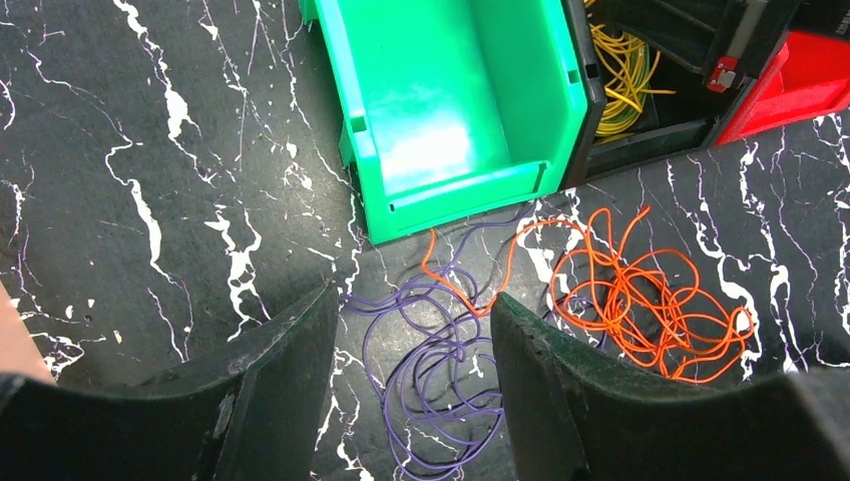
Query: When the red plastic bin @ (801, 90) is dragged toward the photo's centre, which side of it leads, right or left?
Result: Left.
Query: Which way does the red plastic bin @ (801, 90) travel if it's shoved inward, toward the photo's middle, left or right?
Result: Left.
